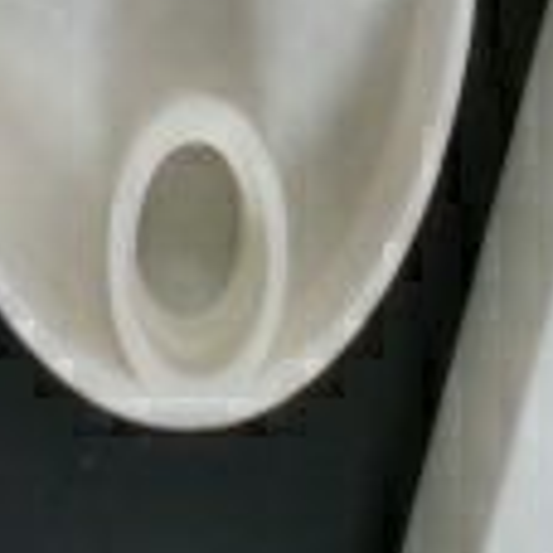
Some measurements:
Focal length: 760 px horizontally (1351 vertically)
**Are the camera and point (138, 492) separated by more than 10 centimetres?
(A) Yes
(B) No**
A

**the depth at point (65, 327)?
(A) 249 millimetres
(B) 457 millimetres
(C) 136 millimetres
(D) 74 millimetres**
C

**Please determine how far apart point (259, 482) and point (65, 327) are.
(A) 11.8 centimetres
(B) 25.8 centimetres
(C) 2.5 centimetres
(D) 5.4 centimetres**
D

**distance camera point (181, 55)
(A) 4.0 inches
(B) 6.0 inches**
B

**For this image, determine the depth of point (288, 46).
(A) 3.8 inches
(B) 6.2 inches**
B

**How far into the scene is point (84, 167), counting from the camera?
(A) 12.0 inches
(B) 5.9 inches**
B

